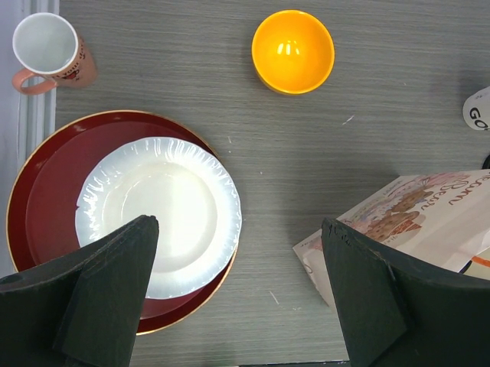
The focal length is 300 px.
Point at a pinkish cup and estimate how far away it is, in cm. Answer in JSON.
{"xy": [51, 53], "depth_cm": 35.3}
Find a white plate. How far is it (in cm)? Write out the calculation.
Location: (165, 179)
Edges: (99, 164), (227, 262)
Size in pixels = √((227 − 99)² + (262 − 164)²) = 161 px
True size ≈ 20.6 cm
Depth = focal length × true size ÷ size in pixels = 300 × 20.6 ÷ 161 = 38.4 cm
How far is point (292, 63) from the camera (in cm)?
43.4
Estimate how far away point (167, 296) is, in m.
0.385
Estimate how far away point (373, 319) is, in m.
0.091
